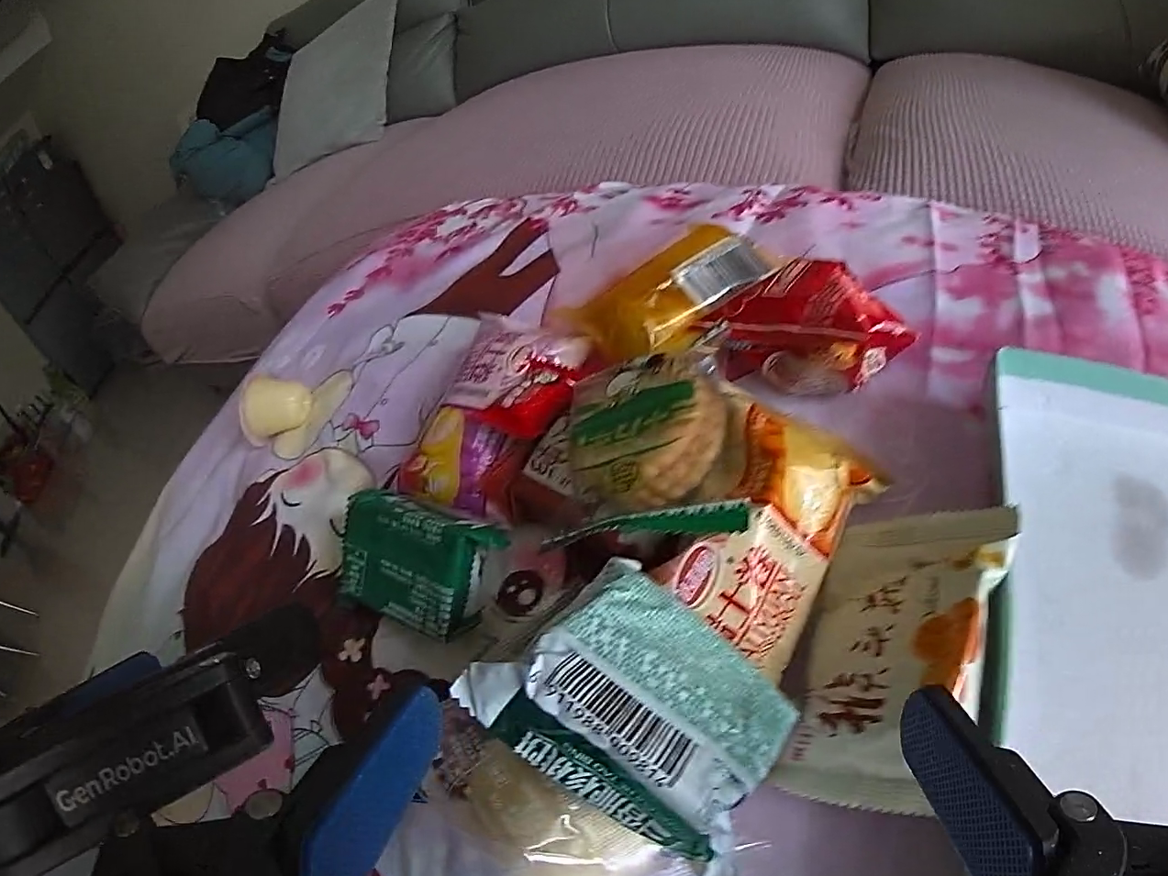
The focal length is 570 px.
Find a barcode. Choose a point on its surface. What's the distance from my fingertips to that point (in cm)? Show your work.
Where the fingertips would meet: pixel (670, 676), depth ≈ 12.9 cm
Barcode: pixel (648, 740), depth ≈ 10.7 cm
Ahead = object depth - fingertip depth = 10.7 - 12.9 = -2.2 cm
Right of the fingertips ≈ -0.5 cm
Down from the fingertips ≈ 0.7 cm
Distance = sqrt(ahead^2 + right^2 + down^2) = sqrt((-2.2)^2 + (-0.5)^2 + 0.7^2) = 2.4 cm
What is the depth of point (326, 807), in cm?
6.4
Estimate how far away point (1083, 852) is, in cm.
5.1
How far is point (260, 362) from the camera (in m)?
0.348
